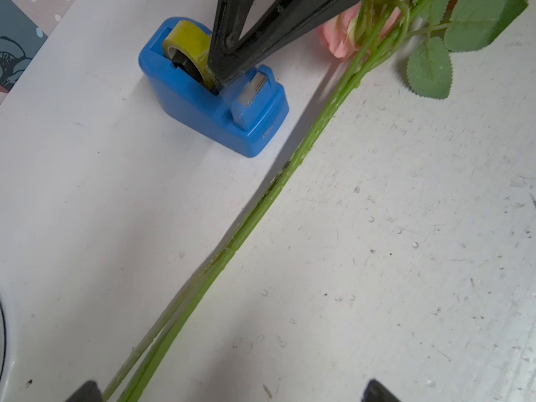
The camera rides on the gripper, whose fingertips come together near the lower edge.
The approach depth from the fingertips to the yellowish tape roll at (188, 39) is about 6.8 inches.
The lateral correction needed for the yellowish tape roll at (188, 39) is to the left.
